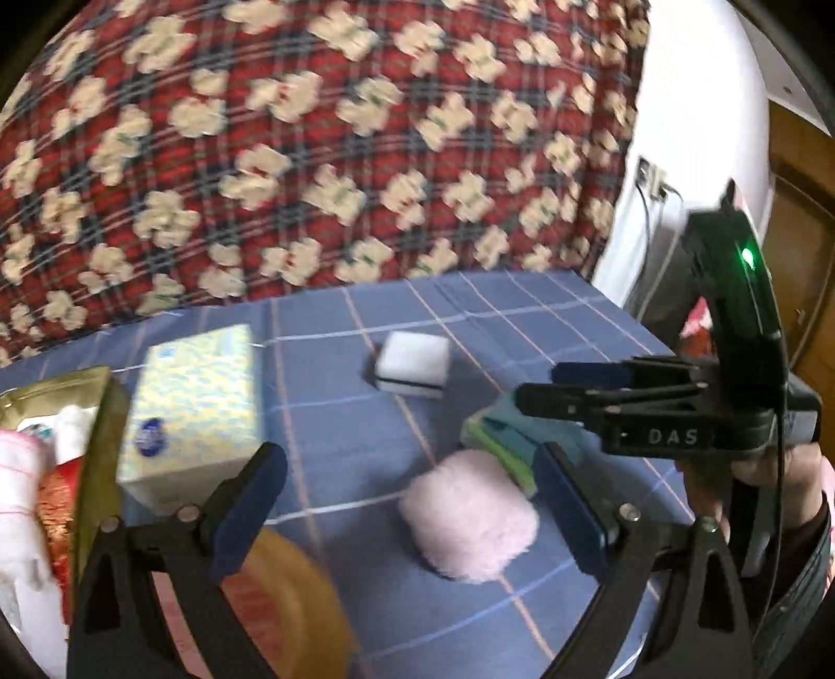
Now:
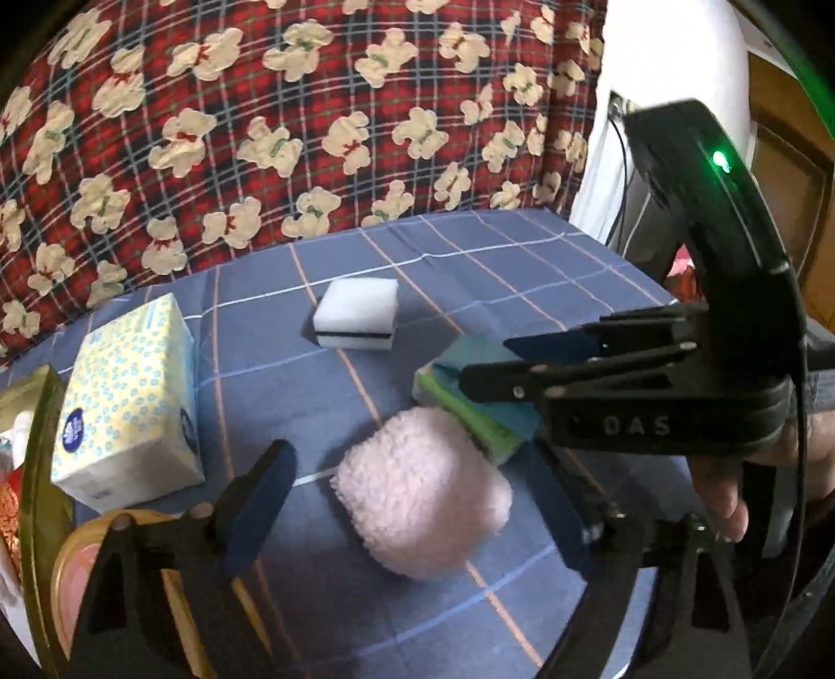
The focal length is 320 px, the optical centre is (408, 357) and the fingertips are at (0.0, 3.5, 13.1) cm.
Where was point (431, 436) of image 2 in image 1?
[481, 472]
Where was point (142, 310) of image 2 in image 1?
[219, 335]
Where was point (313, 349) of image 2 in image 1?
[373, 391]
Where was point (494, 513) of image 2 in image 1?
[523, 534]
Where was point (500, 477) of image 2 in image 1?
[530, 506]
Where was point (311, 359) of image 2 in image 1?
[372, 400]
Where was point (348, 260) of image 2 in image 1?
[399, 311]
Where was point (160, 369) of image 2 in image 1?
[249, 395]
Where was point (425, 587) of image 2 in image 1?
[464, 592]
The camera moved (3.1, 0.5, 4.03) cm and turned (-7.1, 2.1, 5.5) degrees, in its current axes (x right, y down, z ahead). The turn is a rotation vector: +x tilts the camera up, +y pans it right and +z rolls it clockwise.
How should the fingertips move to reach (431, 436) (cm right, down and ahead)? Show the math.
Same point in image 1: (481, 472)
Lens distortion: too large to triangulate
Depth: about 14.0 cm
Right of the camera = (x - centre x) * depth / focal length = (431 - 408) * 14.0 / 320 = 1.0 cm
Down from the camera = (y - centre y) * depth / focal length = (436 - 357) * 14.0 / 320 = 3.5 cm
From the fingertips = (right, down, depth) - fingertips = (1.0, 3.5, 14.0) - (0.0, 3.5, 13.1) = (1.0, 0.0, 0.9) cm
Would closing now pinch that exact spot? maybe
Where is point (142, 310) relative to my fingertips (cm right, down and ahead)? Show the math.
Same point in image 1: (219, 335)
Lens distortion: too large to triangulate
Depth: about 16.4 cm
Right of the camera: about -18.6 cm
Down from the camera: about -3.3 cm
From the fingertips = (right, down, depth) - fingertips = (-18.6, -3.3, 16.4) - (0.0, 3.5, 13.1) = (-18.6, -6.8, 3.3) cm
Would closing now pinch that exact spot? no
